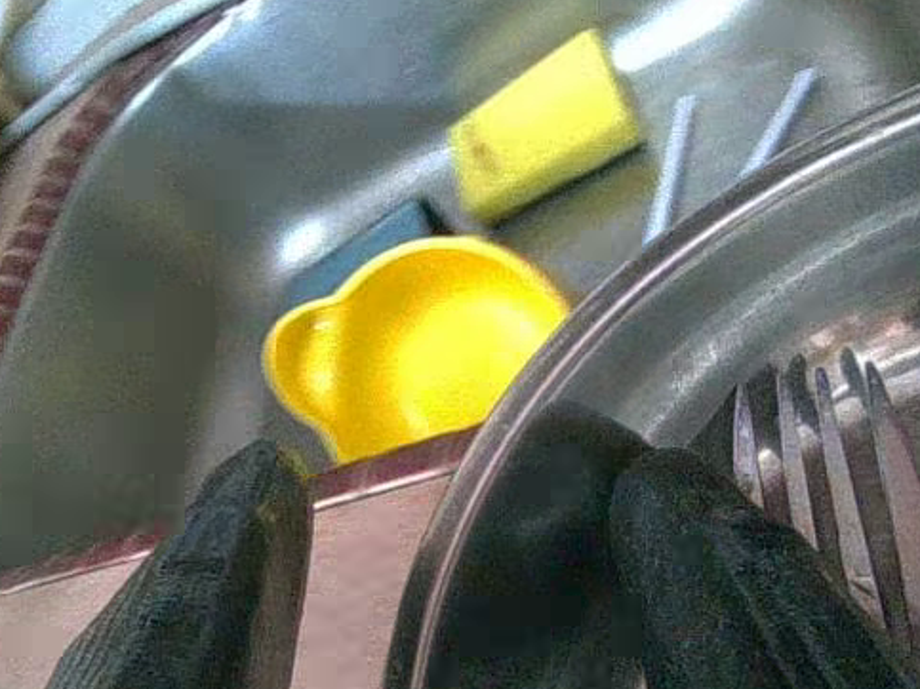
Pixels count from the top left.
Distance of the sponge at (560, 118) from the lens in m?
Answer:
0.382 meters
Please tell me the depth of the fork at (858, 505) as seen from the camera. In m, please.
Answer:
0.106 meters
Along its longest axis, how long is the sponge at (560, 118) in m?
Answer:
0.092 meters
